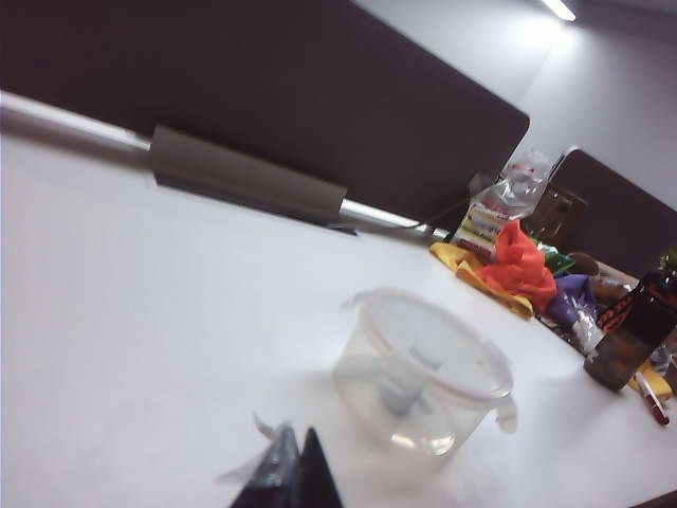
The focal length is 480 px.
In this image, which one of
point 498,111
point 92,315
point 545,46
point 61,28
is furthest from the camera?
point 545,46

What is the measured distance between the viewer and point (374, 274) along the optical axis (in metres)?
0.78

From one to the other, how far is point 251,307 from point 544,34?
118.25 inches

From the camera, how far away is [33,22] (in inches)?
23.70

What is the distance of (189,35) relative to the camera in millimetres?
687

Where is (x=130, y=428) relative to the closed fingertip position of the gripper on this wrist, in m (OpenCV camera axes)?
(-0.133, 0.075, 0.221)

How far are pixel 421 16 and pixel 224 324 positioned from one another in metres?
2.48

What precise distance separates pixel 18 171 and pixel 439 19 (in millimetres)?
2480

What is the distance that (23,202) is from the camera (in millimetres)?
485

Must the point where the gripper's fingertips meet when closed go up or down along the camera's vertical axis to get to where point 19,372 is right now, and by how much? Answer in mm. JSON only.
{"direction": "down", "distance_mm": 38}

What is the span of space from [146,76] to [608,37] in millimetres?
2755

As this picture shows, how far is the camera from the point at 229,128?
79.7 cm

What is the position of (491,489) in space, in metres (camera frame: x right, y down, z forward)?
(0.130, 0.211, 0.435)

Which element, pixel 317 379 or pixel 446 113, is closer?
pixel 317 379

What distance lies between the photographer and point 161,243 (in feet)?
1.78

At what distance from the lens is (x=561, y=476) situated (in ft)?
1.66

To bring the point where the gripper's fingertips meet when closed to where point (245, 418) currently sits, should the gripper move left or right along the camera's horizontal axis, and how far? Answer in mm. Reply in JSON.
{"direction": "left", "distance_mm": 69}

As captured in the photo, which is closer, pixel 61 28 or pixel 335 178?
pixel 61 28

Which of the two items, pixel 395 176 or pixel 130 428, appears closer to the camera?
pixel 130 428

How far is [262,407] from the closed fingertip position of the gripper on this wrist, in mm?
311

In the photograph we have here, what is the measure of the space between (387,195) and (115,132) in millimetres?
543

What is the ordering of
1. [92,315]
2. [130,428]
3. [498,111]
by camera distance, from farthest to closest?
[498,111]
[92,315]
[130,428]

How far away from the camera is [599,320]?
2.701 ft

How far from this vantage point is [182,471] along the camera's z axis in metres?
0.31

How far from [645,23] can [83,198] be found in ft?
9.54

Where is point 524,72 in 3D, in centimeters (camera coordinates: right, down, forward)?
(107.5, -111.4, 294.1)

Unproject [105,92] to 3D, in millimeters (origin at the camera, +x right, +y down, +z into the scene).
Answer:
(-344, -231, 687)
